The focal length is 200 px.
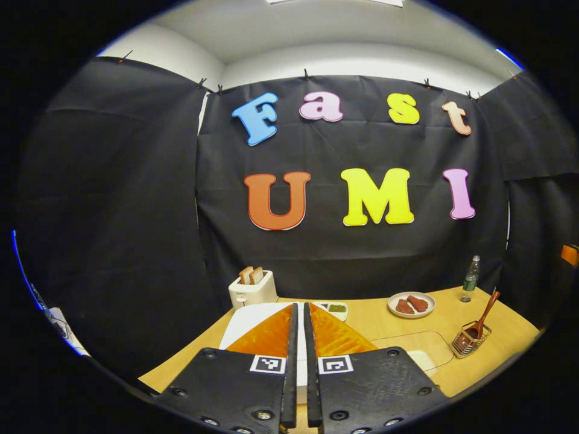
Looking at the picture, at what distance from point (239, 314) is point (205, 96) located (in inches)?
50.60

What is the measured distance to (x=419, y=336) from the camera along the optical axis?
14.86 inches

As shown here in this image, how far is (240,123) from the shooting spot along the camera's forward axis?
0.92m

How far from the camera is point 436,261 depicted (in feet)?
2.39

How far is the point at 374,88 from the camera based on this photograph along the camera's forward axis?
77.3cm

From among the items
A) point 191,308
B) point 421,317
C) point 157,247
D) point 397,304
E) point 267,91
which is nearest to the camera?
point 421,317

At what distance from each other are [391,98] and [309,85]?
1.541 feet

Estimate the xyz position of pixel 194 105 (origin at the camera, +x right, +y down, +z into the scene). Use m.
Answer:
(-0.560, -0.715, 0.815)

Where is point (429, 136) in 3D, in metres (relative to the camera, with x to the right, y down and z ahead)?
(0.727, -0.501, 0.737)

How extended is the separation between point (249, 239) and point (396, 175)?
0.78 meters

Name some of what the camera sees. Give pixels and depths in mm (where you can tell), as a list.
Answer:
- small green-filled dish (336, 308): 656 mm
- water bottle (470, 278)
- wooden spoon (484, 312)
- shallow pale rice container (418, 353)
- white rice cooker (248, 320): 345 mm
- toaster (253, 290): 577 mm

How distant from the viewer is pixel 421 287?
2.441 ft

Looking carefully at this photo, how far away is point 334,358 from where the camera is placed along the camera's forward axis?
60mm

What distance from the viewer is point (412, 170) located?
0.78 m

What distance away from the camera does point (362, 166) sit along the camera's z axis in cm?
83.0

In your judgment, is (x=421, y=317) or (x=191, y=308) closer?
(x=421, y=317)

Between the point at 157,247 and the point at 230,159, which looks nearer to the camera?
the point at 157,247
